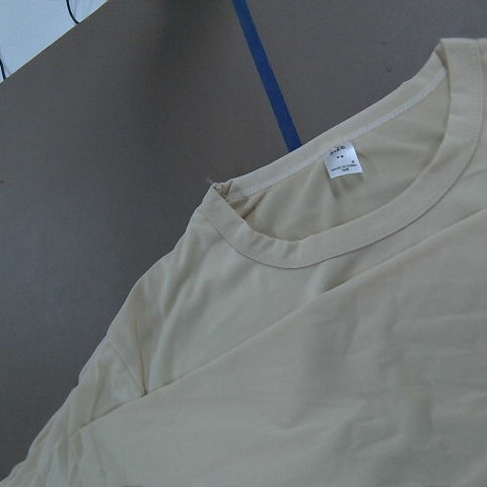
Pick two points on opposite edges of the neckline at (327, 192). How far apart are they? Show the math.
Real span ≈ 17.5 cm
Endpoints: (237, 250), (482, 95)
Span in pixels = √((482 − 237)² + (250 − 95)²) = 290 px
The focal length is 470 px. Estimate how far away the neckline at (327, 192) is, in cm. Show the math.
Distance from the camera = focal length × real span ÷ span in pixels = 470 × 17.5 ÷ 290 = 28.4 cm
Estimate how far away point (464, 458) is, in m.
0.23
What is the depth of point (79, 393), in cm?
34.2
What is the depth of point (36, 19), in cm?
67.0
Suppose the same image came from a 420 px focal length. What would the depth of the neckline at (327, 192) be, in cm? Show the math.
Distance from the camera = focal length × real span ÷ span in pixels = 420 × 17.5 ÷ 290 = 25.3 cm
